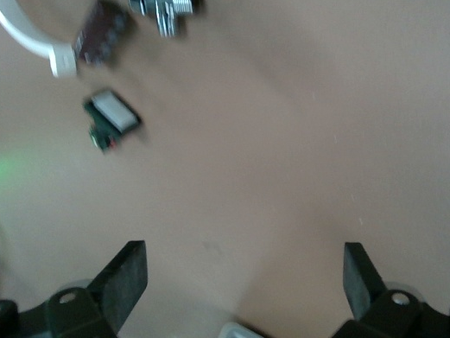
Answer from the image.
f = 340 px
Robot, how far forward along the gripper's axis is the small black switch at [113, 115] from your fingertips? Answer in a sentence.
In the pointing direction, the distance still to close between the jaws and the small black switch at [113, 115] is 0.173m.
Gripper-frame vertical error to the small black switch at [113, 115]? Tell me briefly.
It's 0.066m up in the gripper's frame.
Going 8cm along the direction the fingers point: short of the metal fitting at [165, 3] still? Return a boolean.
true
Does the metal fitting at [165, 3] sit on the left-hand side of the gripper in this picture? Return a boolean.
true
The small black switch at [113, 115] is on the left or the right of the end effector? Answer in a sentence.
Horizontally, the small black switch at [113, 115] is offset from the gripper to the left.
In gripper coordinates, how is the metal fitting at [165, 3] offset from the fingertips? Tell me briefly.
Move the gripper 0.073m left, 0.160m up and 0.125m forward.
